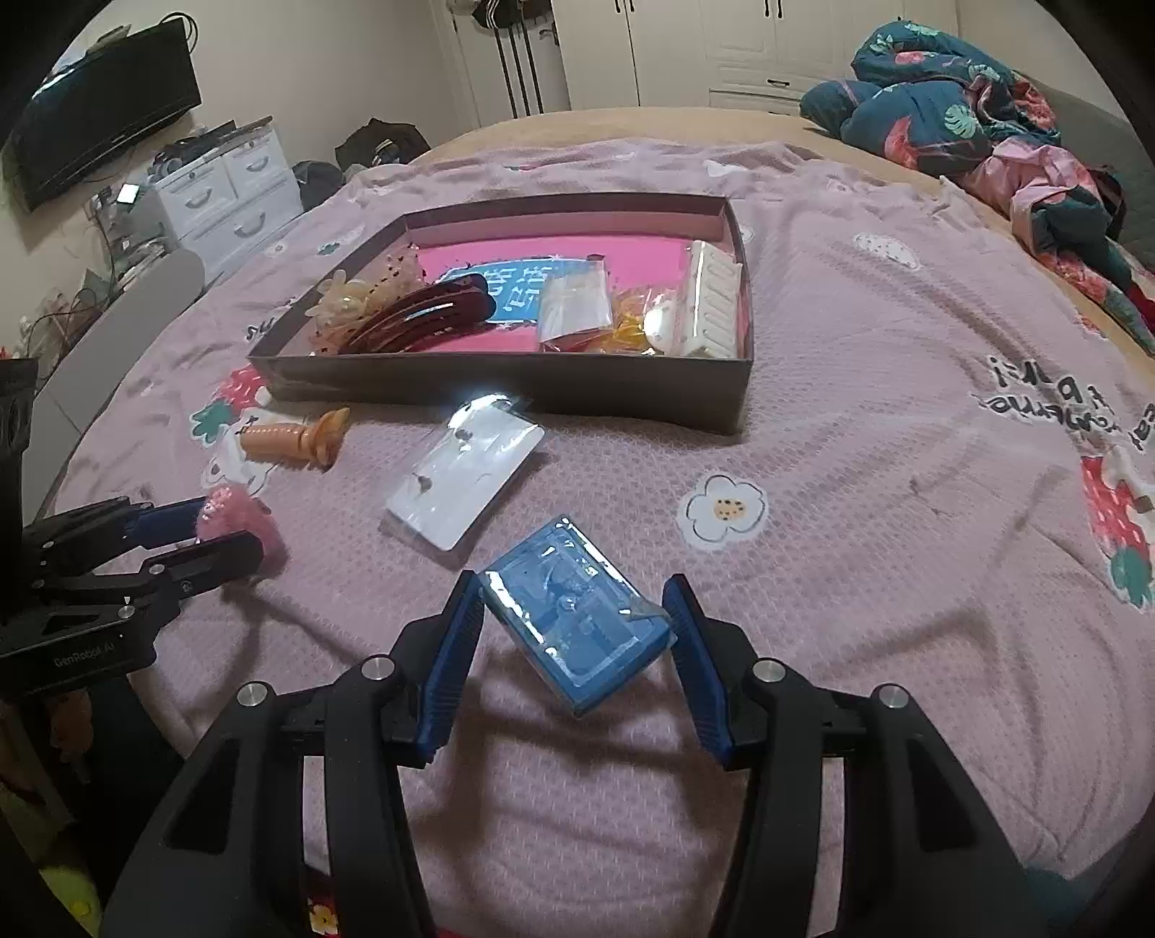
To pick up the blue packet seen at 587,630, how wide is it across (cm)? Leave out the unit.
2.9
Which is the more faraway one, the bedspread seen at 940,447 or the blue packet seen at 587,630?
bedspread
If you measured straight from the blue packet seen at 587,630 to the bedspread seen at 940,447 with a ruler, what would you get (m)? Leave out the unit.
0.185
